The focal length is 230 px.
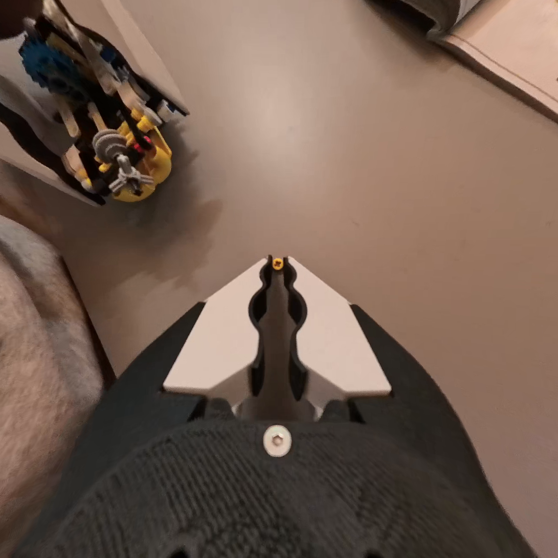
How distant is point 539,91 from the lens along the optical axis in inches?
5.72

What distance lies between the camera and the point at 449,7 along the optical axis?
0.467ft

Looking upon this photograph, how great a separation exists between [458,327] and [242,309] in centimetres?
13.1

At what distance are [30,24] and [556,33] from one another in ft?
0.998

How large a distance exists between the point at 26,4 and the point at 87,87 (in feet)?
0.191

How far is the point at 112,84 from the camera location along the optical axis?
0.123m

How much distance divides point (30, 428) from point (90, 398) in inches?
1.27

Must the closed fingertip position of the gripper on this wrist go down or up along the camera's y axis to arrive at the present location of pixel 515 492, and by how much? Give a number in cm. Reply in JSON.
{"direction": "down", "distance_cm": 12.8}

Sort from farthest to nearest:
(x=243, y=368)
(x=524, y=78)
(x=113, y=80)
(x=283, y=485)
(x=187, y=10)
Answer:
1. (x=187, y=10)
2. (x=524, y=78)
3. (x=113, y=80)
4. (x=243, y=368)
5. (x=283, y=485)

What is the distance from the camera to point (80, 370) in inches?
6.11

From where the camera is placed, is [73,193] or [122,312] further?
[122,312]

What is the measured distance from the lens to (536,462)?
125 millimetres

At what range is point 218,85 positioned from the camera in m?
0.179

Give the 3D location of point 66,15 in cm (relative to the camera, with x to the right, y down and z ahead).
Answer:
(-8.7, -10.8, 9.6)

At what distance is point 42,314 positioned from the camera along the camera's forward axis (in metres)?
0.157

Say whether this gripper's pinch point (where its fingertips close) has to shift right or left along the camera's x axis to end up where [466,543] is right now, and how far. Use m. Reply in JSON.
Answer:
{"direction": "right", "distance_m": 0.030}

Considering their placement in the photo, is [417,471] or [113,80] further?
[113,80]

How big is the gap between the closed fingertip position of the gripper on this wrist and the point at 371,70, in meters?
0.148

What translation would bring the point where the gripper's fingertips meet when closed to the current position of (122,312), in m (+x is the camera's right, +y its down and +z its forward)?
(-0.112, 0.038, 0.015)

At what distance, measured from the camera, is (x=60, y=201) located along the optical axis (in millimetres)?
185

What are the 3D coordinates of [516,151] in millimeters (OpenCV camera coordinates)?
(147, -79, 145)

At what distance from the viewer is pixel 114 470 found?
0.046 meters

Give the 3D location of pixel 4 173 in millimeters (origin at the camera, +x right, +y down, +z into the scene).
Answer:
(-231, -89, 197)

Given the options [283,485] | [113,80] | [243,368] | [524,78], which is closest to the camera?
[283,485]

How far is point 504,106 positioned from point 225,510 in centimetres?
24.1

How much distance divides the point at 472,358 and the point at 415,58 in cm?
20.0

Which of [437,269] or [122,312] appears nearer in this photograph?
[437,269]
